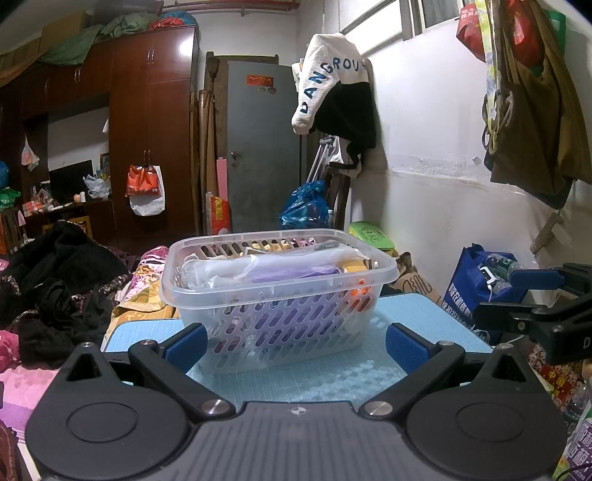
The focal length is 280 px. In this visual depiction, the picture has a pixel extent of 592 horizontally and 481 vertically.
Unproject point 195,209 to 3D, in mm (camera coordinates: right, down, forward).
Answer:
(-931, -489, 2399)

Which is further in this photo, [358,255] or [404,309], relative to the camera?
[404,309]

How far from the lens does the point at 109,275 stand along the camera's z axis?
3.666ft

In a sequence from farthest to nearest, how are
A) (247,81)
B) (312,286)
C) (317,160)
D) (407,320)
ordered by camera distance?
(247,81), (317,160), (407,320), (312,286)

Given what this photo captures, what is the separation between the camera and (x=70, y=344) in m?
0.662

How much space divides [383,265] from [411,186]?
960 mm

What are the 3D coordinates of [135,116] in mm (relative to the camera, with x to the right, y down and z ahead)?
(-1422, -1290, 1888)

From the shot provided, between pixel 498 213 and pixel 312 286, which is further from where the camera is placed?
pixel 498 213

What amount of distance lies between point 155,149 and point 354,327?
7.892 ft

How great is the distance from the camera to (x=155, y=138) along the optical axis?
6.635ft

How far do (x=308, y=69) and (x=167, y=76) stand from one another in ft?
5.058

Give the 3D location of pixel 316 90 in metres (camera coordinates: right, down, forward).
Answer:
(0.099, -0.812, 1.120)

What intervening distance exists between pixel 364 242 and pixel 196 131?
2463 mm

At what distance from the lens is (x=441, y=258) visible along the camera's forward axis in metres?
1.018

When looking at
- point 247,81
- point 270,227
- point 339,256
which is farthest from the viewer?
point 270,227

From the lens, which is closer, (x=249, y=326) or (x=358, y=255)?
(x=249, y=326)

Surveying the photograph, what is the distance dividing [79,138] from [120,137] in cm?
86.8

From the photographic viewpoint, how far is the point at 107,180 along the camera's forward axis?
2.147m

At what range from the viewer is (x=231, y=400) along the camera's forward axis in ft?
0.930

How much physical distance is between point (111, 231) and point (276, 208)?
67.94 inches

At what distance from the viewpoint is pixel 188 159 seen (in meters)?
2.183

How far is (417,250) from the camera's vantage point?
117.2 cm

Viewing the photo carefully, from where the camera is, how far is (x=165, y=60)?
5.758 ft
